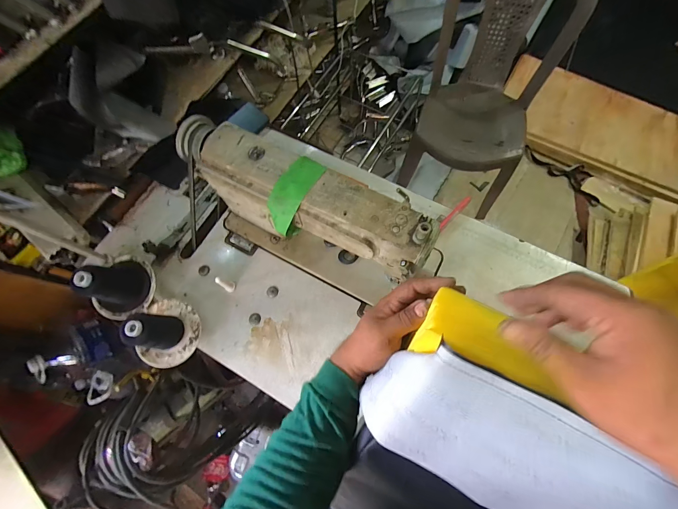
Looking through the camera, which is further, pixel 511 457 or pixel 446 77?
pixel 446 77

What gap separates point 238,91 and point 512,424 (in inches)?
53.26

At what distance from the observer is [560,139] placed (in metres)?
1.588

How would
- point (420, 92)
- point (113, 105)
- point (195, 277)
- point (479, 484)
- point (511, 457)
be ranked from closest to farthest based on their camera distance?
point (511, 457), point (479, 484), point (195, 277), point (113, 105), point (420, 92)

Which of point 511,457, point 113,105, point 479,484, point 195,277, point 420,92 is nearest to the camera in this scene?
point 511,457

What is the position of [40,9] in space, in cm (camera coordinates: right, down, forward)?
(-53.1, -43.6, 54.0)

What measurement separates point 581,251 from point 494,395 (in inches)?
61.32

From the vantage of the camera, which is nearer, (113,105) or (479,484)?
(479,484)

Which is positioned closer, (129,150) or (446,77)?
(129,150)

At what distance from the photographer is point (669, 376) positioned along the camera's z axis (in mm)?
174

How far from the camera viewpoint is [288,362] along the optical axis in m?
0.595

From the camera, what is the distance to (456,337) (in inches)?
10.69

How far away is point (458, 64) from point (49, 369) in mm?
2224

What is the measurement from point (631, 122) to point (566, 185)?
0.500 metres

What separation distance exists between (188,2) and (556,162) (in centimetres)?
173.0

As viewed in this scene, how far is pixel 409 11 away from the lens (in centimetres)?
154.2

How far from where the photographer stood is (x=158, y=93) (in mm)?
863

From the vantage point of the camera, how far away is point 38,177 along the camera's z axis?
791mm

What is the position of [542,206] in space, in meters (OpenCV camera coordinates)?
(1.037, -0.245, 1.550)

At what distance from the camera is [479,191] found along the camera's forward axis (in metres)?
1.544

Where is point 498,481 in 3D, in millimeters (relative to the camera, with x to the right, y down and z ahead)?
(152, 216, 289)

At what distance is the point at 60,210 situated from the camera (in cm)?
77.2

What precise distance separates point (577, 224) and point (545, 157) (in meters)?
0.383
